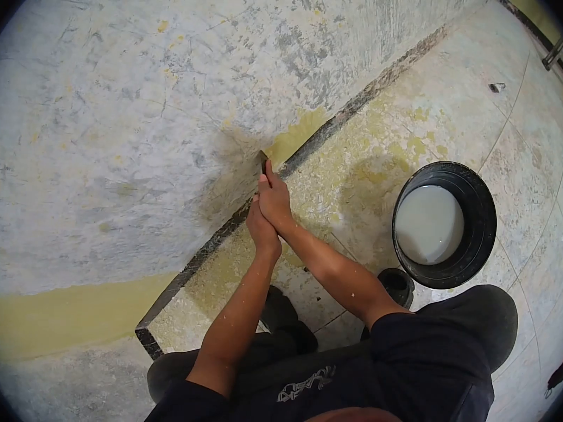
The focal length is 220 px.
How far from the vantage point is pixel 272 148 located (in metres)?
0.475

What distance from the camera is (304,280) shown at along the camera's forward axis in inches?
24.67

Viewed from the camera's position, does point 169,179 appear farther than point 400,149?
No

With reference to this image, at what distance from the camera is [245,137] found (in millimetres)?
384

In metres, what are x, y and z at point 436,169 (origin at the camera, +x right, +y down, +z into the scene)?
(0.299, -0.080, 0.334)

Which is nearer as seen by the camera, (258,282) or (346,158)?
(258,282)

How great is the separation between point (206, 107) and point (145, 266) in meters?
0.451

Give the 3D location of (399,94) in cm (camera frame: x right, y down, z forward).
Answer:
(38.4, -37.9, 55.4)

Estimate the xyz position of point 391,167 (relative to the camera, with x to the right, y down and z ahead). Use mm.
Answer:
(317, -126, 558)

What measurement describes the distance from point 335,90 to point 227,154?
0.286m

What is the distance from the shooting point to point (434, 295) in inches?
19.00

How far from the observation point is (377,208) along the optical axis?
0.567 meters

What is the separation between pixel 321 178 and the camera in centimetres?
62.8

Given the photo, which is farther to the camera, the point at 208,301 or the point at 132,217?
the point at 208,301

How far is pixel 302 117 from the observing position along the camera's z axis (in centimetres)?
44.6

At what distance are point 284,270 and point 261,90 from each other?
1.683 ft

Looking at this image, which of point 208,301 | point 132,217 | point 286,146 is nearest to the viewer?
point 132,217

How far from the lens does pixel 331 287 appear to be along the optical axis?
1.246 feet

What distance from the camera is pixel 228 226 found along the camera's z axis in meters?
0.658

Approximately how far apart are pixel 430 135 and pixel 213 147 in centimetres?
60.9

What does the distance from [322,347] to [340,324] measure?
0.103 metres

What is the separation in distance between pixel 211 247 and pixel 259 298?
372 mm

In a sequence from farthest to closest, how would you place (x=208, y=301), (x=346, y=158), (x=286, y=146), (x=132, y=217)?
(x=208, y=301)
(x=346, y=158)
(x=286, y=146)
(x=132, y=217)
